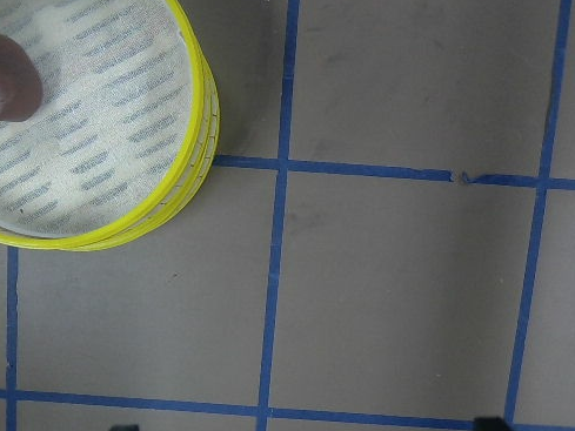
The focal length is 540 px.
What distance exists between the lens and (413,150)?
1.635 feet

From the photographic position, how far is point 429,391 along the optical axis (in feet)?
1.72

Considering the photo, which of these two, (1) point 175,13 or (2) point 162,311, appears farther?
(2) point 162,311

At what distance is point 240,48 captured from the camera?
0.48 meters

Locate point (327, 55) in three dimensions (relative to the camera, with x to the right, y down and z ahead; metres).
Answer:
(0.035, -0.141, 0.486)

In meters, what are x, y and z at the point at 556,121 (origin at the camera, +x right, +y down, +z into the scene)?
(0.241, -0.084, 0.498)

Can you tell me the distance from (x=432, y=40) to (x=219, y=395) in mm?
382

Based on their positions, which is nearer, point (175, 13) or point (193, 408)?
point (175, 13)

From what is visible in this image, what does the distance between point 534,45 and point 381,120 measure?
14.8cm

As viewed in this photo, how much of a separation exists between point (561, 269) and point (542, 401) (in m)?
0.13

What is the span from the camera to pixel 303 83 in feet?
1.60

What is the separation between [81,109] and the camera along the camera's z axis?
1.303ft

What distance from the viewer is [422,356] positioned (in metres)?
0.52

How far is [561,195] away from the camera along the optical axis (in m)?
0.51

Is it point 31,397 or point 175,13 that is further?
point 31,397

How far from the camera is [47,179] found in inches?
15.72

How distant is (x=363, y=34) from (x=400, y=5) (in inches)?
1.57

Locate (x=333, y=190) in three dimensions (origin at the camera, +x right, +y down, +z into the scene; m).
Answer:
(0.042, -0.023, 0.500)

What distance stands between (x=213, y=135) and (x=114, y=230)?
0.451 feet

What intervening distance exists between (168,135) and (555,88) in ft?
1.13

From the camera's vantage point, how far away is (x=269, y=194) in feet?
1.63
